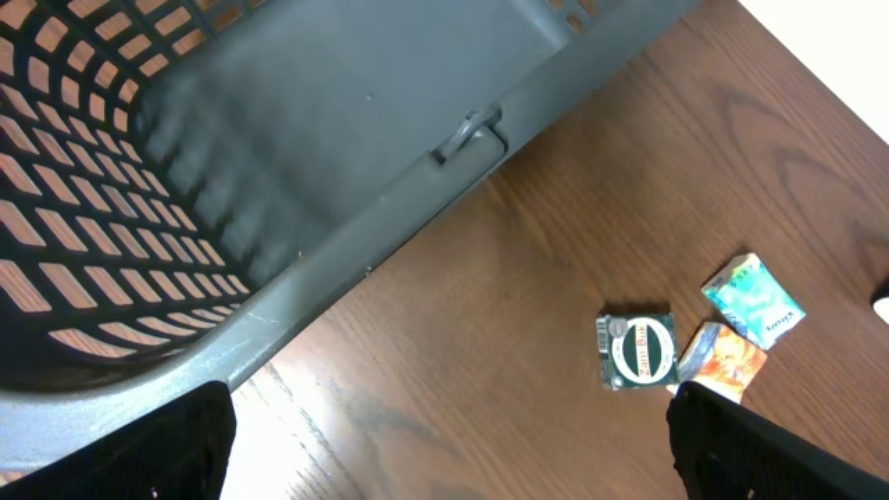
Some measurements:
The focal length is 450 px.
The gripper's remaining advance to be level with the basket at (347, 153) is 11.8 inches.
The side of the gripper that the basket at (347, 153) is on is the left.
